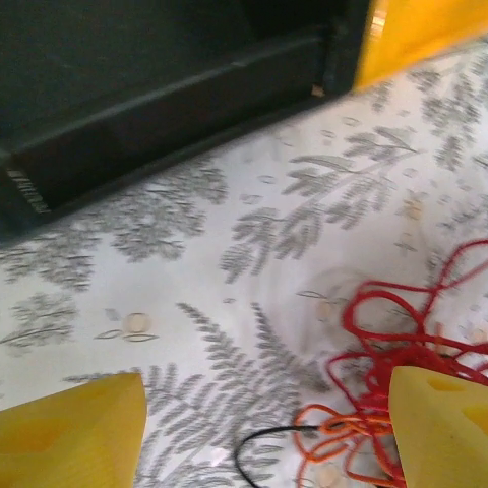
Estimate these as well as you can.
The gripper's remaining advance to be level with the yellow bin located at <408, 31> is 8 cm.
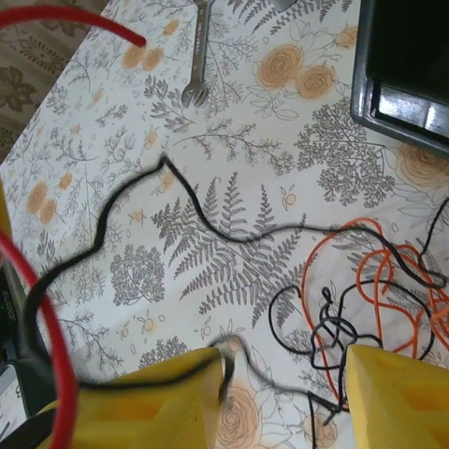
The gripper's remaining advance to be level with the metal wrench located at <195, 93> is 27 cm.
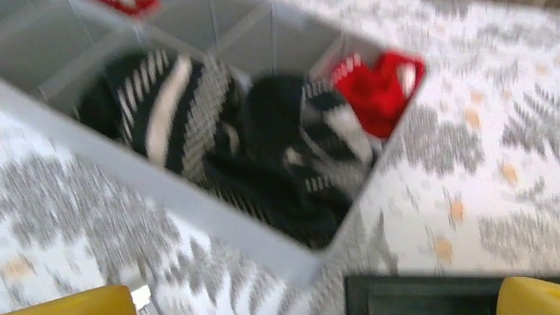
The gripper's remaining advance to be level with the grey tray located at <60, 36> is 20 cm.
